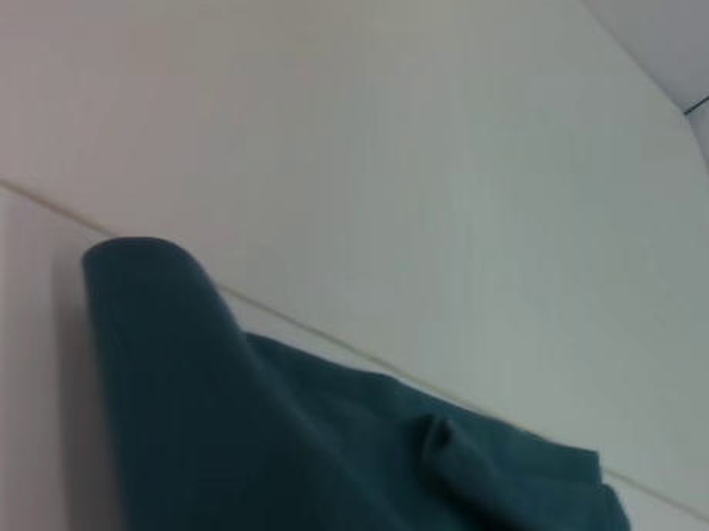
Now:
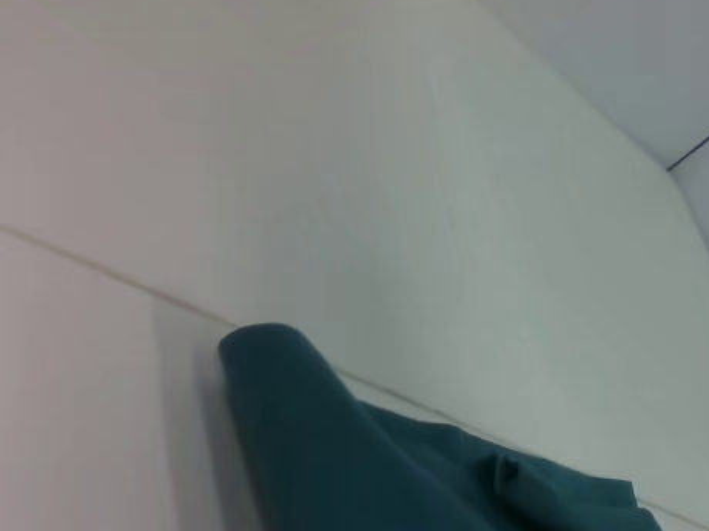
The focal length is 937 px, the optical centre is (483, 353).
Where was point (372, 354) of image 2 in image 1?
[299, 285]
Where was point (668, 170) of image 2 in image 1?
[685, 113]
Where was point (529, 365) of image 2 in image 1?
[495, 312]
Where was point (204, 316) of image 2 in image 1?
[73, 219]
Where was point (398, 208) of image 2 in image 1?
[358, 119]
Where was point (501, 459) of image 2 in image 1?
[438, 421]
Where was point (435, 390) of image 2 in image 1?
[374, 332]
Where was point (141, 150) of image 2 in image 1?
[24, 12]
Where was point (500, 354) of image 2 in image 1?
[461, 297]
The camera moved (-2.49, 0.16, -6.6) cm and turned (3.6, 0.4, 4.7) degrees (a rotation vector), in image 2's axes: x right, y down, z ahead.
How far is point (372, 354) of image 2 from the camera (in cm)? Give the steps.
Match in image 1: (299, 285)
Lens distortion: small
Corrected for the turn = (299, 285) rotated by (-3.6, -0.4, -4.7) degrees = (290, 359)
Disparity in x = 290 - 372 = -82 px
Pixels from centre = 290 - 483 = -193 px
Depth = (focal length * move right - pixels from centre * move ahead) / disparity = (937 * (-2.49) - (-193) * (-6.6)) / (-82) = (-2333.13 - 1273.8) / (-82) = -3606.93 / (-82) = 44.0 cm
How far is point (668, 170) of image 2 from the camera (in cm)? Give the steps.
Match in image 1: (685, 113)
Lens distortion: small
Corrected for the turn = (685, 113) rotated by (-3.6, -0.4, -4.7) degrees = (658, 160)
Disparity in x = 658 - 668 = -10 px
Pixels from centre = 658 - 483 = 175 px
Depth = (focal length * move right - pixels from centre * move ahead) / disparity = (937 * (-2.49) - 175 * (-6.6)) / (-10) = (-2333.13 - (-1155)) / (-10) = -1178.13 / (-10) = 117.8 cm
